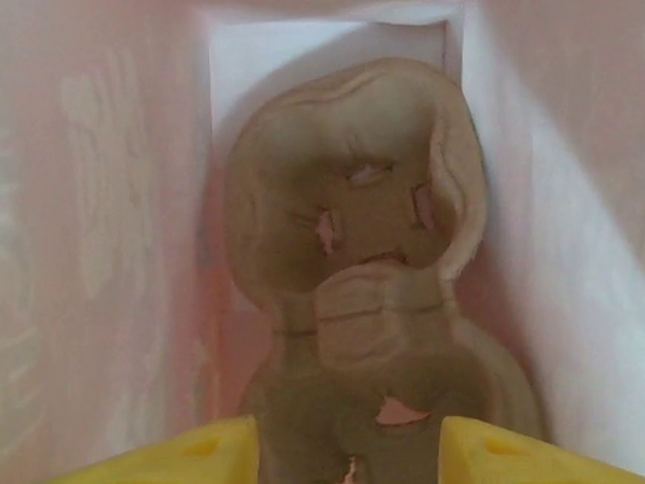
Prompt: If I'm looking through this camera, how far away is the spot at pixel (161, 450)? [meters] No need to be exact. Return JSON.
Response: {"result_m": 0.08}

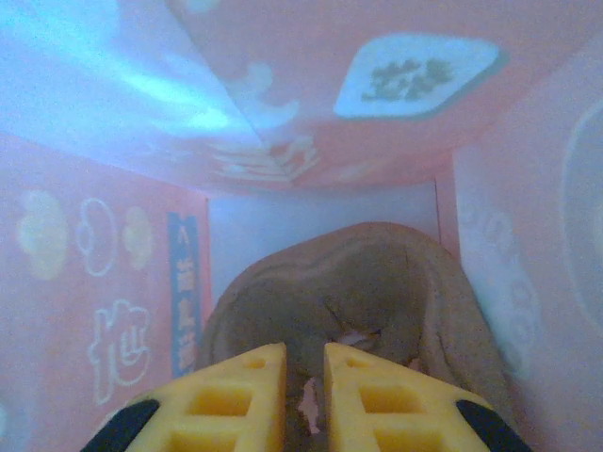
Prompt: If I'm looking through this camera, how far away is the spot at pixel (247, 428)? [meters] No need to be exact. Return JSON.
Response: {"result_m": 0.06}

